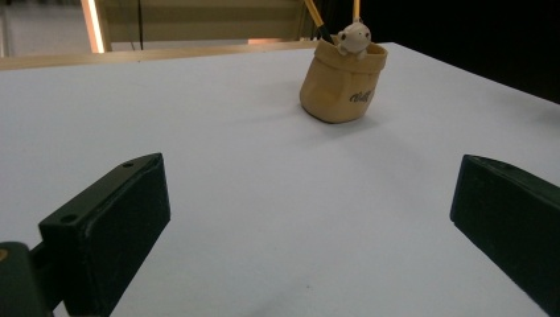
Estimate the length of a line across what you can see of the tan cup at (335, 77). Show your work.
True size ~ 7.6 cm
Edges: (309, 67), (374, 92)
Size in the image = sqrt((374 - 309)**2 + (92 - 67)**2) = 70 px
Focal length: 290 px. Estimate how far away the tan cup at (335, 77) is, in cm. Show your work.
Depth = focal length * true size / size in the image = 290 * 7.6 / 70 = 31.5 cm
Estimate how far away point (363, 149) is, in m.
0.285
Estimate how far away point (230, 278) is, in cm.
15.7
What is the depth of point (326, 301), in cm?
15.5
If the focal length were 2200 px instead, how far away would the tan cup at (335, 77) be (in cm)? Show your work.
Depth = focal length * true size / size in the image = 2200 * 7.6 / 70 = 238.9 cm
